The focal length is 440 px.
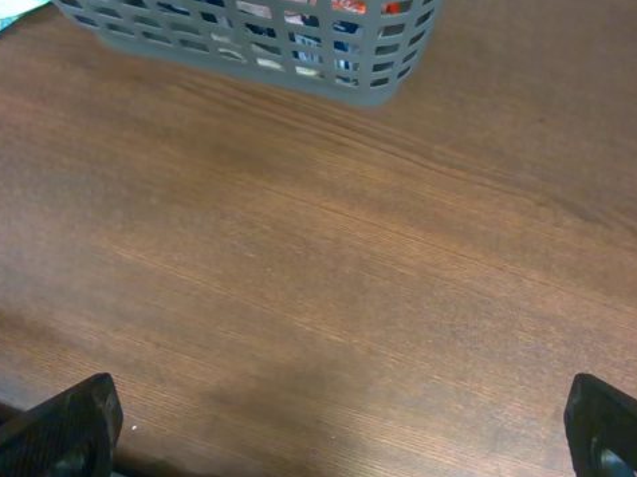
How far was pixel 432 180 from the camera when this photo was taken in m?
0.406

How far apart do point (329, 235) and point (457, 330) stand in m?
0.139

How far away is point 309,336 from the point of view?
36.8 cm

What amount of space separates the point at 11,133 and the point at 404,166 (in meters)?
0.384

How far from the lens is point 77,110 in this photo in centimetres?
44.4

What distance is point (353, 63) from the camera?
36.8cm

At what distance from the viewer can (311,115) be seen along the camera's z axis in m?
0.432

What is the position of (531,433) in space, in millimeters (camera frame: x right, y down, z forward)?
(171, 156, 336)

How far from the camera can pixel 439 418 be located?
0.343 m

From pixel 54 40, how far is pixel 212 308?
34.1cm

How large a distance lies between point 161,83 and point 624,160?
0.467m

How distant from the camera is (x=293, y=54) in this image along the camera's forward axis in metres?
0.377

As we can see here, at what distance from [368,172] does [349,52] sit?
11.0cm

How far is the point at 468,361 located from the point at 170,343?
24.9cm

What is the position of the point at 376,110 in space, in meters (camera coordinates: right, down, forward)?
(0.059, -0.128, 0.431)

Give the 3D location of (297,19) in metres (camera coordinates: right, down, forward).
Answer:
(-0.016, -0.170, 0.338)

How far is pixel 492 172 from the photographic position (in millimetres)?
406

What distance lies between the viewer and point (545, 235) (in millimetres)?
385

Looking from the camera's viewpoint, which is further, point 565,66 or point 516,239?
point 565,66

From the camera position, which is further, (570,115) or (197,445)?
(570,115)

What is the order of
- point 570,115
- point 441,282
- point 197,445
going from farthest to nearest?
point 570,115 > point 441,282 > point 197,445

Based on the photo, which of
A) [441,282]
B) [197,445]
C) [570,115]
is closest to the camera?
[197,445]
